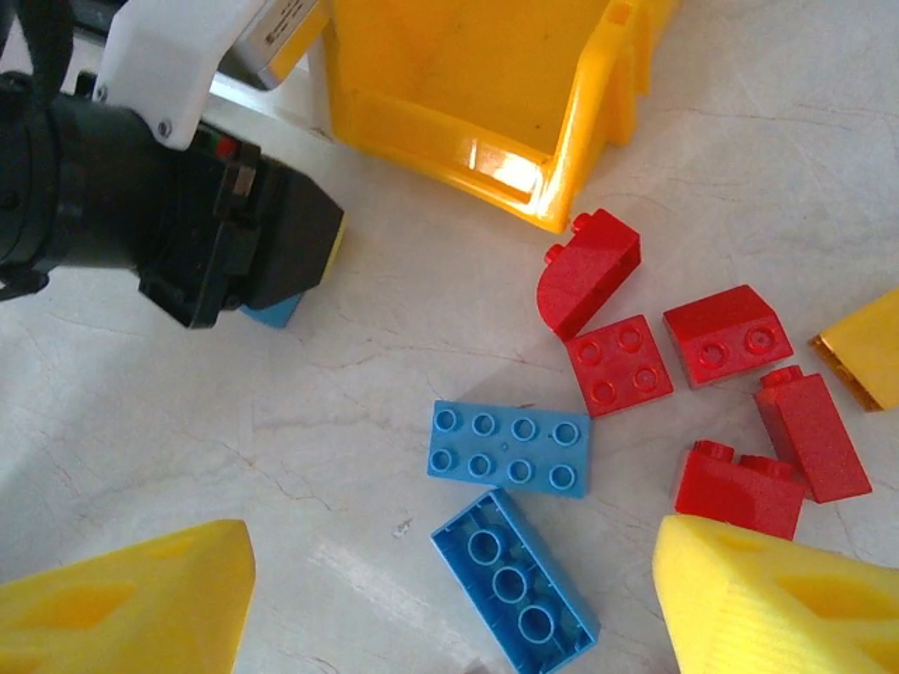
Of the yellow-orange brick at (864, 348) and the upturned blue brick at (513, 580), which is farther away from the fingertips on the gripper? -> the yellow-orange brick
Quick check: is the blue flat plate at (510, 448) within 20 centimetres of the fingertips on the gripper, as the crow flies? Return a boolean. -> true
